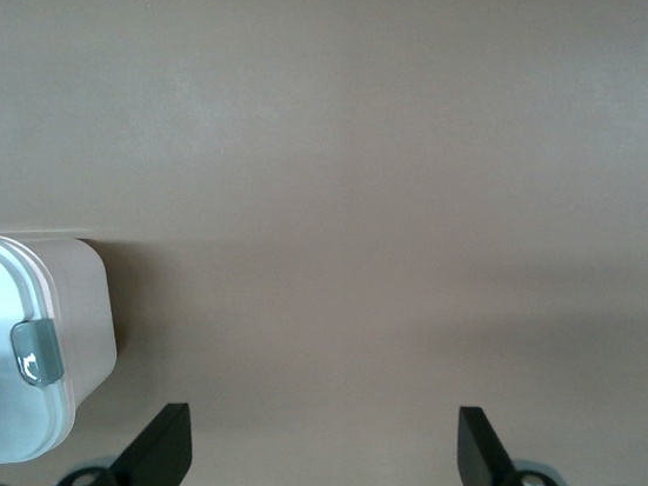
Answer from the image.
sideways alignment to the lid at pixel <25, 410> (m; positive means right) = -0.315
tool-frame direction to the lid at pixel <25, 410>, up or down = down
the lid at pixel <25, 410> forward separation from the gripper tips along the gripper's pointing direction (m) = 0.270
